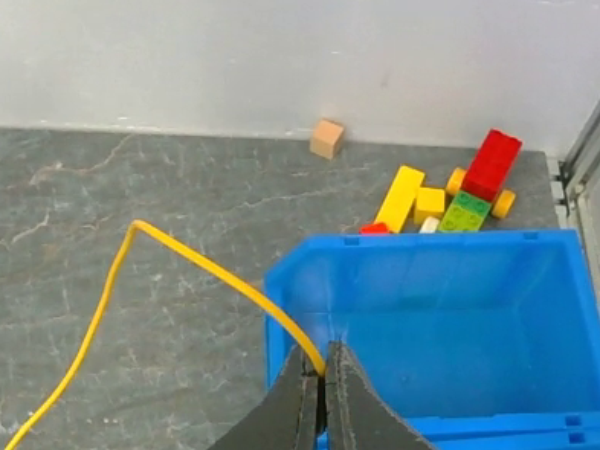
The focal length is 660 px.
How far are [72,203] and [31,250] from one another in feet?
0.193

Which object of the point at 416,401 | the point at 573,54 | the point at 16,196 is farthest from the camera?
the point at 16,196

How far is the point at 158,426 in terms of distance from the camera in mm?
522

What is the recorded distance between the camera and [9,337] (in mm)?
561

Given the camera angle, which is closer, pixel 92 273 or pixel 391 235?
pixel 391 235

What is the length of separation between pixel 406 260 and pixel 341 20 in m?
0.208

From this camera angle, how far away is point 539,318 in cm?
52.5

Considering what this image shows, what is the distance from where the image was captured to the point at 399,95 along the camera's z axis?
2.051 ft

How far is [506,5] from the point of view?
1.758 ft

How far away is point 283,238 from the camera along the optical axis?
615 millimetres

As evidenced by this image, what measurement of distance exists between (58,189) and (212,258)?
167mm

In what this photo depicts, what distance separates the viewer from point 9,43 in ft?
1.962

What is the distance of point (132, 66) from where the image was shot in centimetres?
61.3

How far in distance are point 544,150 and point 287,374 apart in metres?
0.626

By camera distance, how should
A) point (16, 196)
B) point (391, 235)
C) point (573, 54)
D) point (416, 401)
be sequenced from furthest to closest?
point (16, 196)
point (573, 54)
point (416, 401)
point (391, 235)

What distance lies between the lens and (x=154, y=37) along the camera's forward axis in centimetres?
58.3

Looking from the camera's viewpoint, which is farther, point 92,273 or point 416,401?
point 92,273

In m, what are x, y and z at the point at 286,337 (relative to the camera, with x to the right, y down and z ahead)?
(-0.010, 0.088, 0.508)

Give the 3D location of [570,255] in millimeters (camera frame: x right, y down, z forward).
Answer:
(202, 23, 482)

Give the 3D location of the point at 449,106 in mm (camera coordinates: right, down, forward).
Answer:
(143, -113, 635)

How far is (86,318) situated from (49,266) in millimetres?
64

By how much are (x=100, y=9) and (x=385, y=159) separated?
291mm
